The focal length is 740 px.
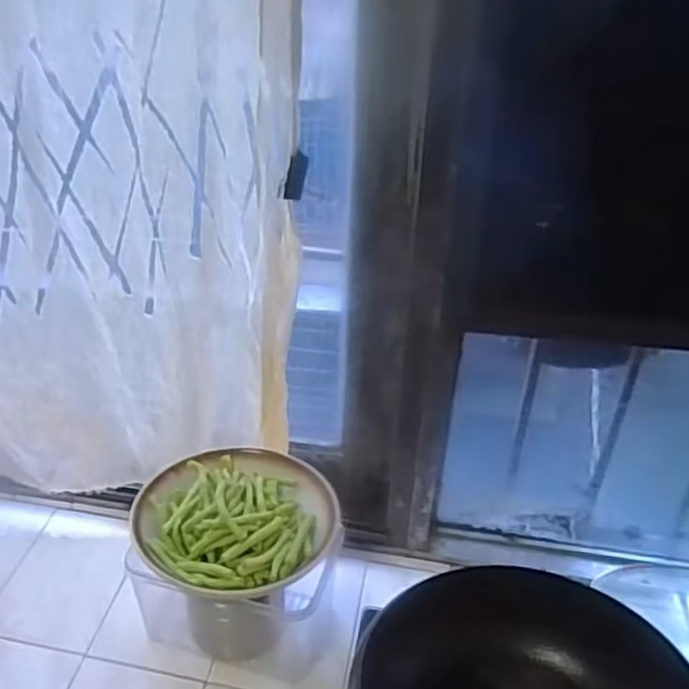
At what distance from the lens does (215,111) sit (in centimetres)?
69.1

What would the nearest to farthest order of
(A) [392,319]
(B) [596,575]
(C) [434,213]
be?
(C) [434,213] < (A) [392,319] < (B) [596,575]

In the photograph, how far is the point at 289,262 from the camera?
29.48 inches

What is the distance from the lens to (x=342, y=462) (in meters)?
0.937

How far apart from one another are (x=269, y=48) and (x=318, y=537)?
1.490 feet

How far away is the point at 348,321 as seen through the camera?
0.850m

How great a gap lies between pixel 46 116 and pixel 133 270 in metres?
0.171

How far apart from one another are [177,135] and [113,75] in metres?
0.078

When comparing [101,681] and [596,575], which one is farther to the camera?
[596,575]

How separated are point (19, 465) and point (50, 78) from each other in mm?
496

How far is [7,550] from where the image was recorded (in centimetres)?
91.5

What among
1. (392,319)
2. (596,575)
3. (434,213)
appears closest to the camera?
(434,213)

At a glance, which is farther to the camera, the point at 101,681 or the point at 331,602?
the point at 331,602

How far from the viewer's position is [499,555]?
3.029 feet

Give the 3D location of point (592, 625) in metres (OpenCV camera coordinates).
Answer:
(0.228, 0.266, 0.703)

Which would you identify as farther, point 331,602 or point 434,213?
point 331,602

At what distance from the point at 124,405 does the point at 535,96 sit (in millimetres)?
557

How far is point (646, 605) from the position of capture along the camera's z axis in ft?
2.826

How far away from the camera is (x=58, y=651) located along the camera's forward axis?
2.577 feet

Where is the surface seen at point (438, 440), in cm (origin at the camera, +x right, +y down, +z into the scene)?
(10.1, 11.2, 84.7)

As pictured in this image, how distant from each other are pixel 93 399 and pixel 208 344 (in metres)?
0.182

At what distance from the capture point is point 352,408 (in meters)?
0.889

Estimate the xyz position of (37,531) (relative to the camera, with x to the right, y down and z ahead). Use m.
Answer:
(-0.427, 0.260, 0.947)
